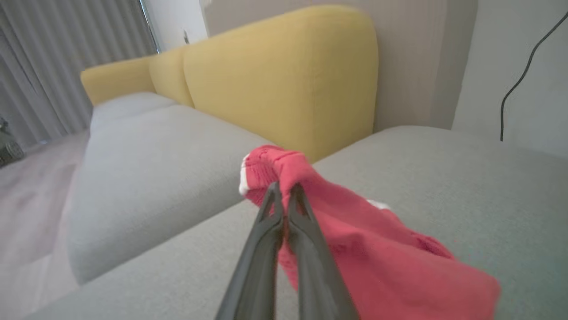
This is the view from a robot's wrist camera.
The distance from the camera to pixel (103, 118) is 138 cm.
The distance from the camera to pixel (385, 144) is 50 cm.
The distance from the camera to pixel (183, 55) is 130 cm.
